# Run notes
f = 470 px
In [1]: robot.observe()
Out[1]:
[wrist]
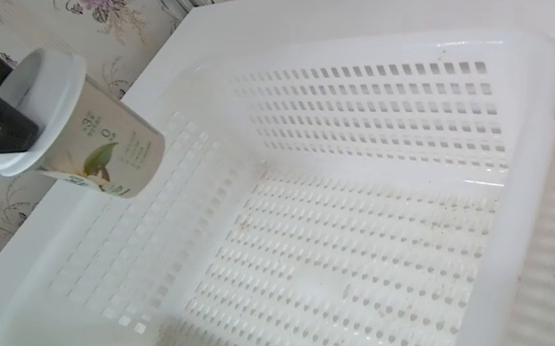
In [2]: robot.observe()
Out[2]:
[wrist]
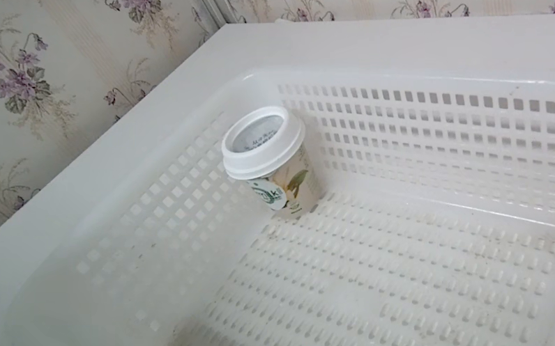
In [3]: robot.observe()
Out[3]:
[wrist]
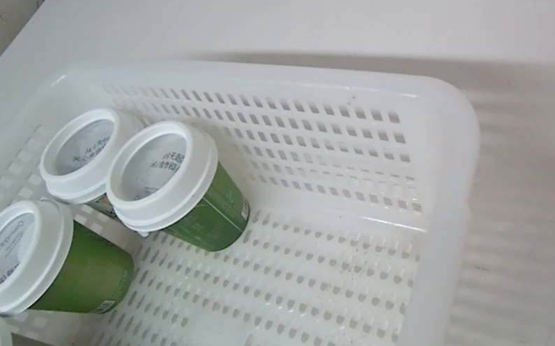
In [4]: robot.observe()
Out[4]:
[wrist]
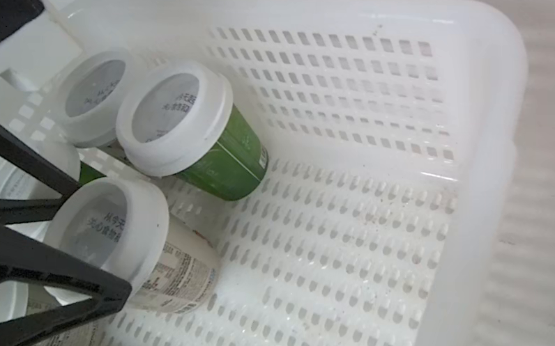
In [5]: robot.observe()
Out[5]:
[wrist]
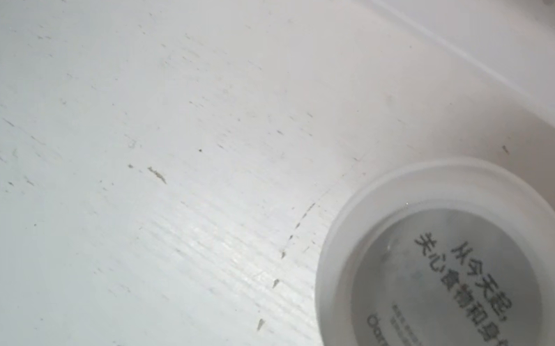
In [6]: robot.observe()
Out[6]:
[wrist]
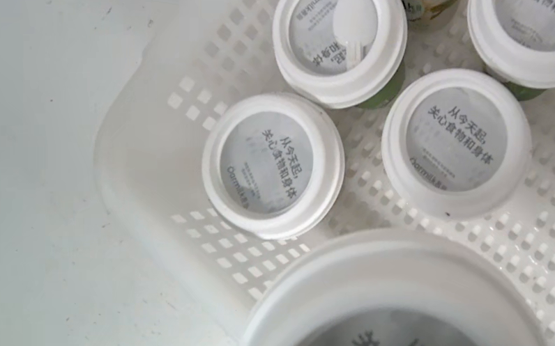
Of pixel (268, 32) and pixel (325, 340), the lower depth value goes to pixel (325, 340).
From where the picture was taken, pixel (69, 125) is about 0.387 m away.
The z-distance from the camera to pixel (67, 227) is 0.373 m.
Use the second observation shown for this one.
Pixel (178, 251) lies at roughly 0.420 m from the camera.
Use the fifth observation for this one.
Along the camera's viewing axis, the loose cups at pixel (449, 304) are 0.118 m out.
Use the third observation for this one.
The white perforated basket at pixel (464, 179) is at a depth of 0.188 m.
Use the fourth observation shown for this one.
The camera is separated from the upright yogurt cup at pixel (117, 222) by 0.287 m.
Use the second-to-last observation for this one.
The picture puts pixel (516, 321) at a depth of 0.111 m.
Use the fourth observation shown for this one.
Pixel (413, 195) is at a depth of 0.277 m.
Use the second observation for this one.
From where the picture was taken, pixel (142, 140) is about 0.710 m away.
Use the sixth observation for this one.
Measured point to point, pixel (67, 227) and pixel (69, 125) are 0.070 m apart.
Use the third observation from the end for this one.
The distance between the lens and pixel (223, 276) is 0.328 m.
